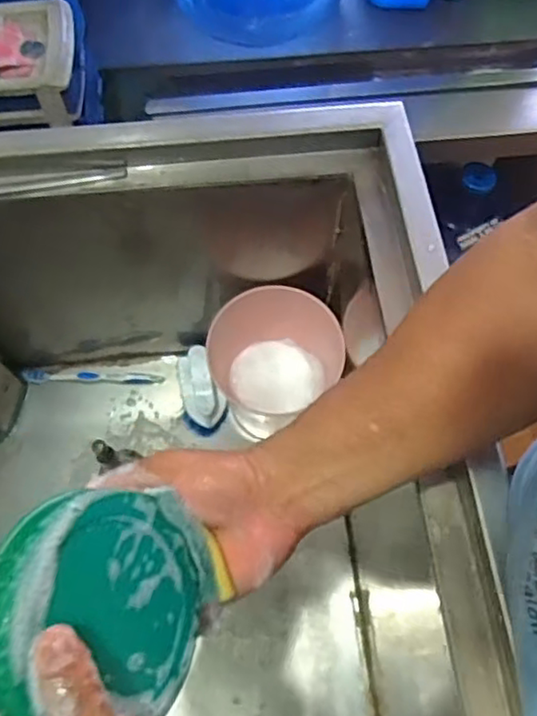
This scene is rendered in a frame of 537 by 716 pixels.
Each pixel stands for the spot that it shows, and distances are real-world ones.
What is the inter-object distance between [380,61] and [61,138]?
1.882 feet

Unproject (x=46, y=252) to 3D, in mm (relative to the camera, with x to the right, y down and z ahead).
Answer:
(-322, -156, 930)

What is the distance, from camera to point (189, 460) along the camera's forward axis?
1.287 ft

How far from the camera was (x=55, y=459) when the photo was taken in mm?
858

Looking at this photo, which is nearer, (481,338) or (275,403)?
(481,338)

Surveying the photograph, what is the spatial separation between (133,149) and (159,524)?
317 millimetres

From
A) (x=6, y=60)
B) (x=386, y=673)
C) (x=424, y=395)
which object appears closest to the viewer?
(x=424, y=395)

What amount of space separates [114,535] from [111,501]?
0.057ft

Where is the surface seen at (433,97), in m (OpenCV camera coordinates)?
(0.233, -0.367, 0.861)

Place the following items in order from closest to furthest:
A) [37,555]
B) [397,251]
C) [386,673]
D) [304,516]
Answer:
[37,555] → [304,516] → [397,251] → [386,673]

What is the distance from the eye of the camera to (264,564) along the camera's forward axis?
1.300ft

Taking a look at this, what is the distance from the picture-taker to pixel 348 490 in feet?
1.242

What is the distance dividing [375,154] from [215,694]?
0.594m

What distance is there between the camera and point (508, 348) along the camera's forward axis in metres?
0.339

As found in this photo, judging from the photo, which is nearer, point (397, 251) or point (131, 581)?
point (131, 581)

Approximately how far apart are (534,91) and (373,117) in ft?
1.533

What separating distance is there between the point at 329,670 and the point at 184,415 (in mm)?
336

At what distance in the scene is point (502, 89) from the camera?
0.860 metres

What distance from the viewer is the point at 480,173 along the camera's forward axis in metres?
0.957

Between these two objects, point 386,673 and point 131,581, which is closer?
point 131,581

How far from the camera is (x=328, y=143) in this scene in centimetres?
53.9

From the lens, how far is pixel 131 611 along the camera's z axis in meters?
0.349

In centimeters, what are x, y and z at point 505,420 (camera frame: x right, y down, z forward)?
(12.9, 3.3, 35.5)
